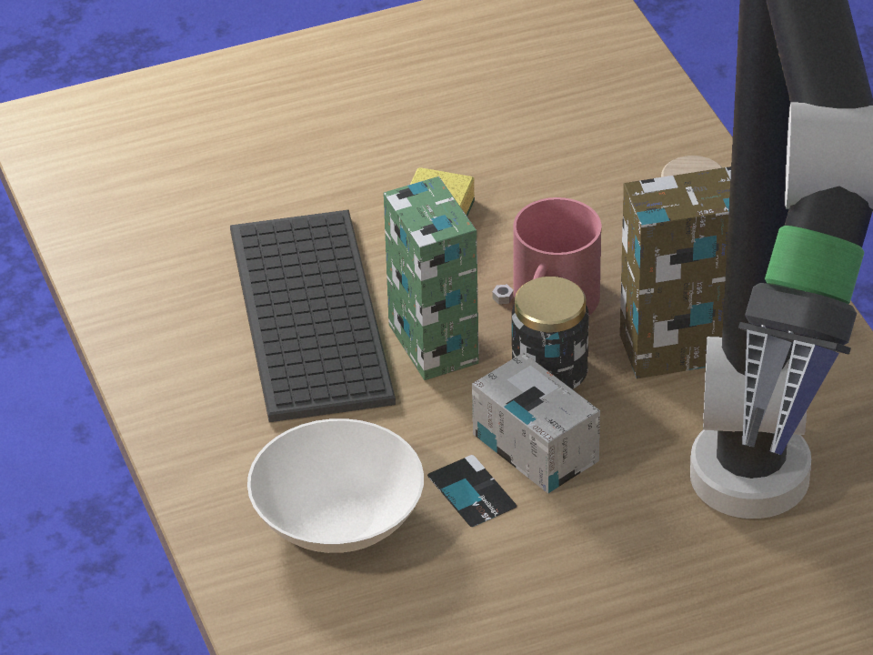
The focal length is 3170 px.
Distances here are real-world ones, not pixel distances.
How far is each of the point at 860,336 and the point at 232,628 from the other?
0.746 metres

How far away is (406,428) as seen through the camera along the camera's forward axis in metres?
3.199

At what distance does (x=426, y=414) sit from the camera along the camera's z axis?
321.4 cm

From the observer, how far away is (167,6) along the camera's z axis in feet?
15.943

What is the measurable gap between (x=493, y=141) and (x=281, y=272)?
327 mm

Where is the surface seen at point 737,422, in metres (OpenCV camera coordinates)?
(0.287, 0.091, 3.027)

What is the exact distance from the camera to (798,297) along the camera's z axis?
264.8 cm

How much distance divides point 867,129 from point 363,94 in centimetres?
106.0

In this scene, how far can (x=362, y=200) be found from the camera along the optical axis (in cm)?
346.5

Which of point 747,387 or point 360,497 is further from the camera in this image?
point 360,497

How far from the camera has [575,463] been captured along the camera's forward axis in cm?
313.1

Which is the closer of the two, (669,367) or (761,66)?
(761,66)

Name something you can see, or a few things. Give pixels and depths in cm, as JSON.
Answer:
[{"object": "mug", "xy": [558, 245], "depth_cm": 335.1}, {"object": "jar", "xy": [552, 327], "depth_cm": 316.7}]

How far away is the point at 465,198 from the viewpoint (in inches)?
134.40

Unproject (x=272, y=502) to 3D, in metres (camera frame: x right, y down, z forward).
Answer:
(-0.160, 0.171, 3.098)

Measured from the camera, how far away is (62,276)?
11.098 ft

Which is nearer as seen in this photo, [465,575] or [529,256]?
[465,575]

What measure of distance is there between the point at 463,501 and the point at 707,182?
0.399m
